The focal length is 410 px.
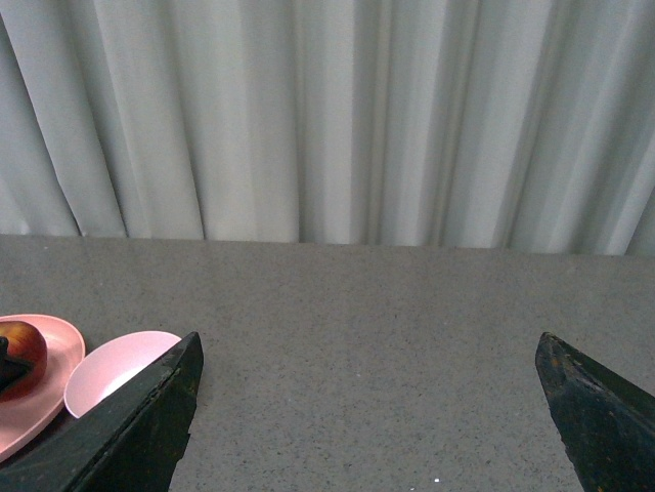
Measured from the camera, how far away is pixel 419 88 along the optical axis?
61.6 cm

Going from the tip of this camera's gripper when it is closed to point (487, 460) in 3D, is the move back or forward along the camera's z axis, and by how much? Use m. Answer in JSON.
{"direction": "forward", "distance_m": 0.280}

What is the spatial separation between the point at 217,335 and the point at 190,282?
0.136 m

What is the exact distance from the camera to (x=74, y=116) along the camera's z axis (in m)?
0.623

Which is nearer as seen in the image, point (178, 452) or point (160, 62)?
point (178, 452)

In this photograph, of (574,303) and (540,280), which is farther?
(540,280)

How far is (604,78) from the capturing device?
58.0 centimetres

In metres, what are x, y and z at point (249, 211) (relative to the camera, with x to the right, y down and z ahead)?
(-0.138, -0.069, 0.713)

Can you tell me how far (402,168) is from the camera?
689 mm

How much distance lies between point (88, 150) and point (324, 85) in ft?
1.299

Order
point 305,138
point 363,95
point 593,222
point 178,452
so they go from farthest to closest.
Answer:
1. point 593,222
2. point 305,138
3. point 363,95
4. point 178,452

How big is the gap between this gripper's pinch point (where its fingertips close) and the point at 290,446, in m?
0.337

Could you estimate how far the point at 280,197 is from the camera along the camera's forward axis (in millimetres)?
696

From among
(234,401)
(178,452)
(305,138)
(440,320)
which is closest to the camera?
(178,452)

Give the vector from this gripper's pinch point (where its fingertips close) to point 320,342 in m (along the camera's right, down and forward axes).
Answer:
(-0.017, 0.093, 0.412)

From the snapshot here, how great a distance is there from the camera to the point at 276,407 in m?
0.430

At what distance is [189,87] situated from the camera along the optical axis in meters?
0.620

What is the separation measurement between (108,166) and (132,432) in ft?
2.416

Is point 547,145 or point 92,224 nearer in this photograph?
point 547,145

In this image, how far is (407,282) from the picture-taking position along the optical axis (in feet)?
2.063

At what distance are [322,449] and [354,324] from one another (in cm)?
18.5

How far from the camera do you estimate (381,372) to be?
0.471 meters

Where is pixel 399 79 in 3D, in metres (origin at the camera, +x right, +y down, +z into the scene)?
(0.110, -0.264, 0.626)

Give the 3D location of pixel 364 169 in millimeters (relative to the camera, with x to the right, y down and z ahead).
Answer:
(62, -137, 688)

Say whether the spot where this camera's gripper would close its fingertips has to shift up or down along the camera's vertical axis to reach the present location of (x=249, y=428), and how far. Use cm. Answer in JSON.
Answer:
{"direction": "down", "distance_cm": 15.6}

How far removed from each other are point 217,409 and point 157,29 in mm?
508

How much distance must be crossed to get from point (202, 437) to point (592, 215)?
2.354 ft
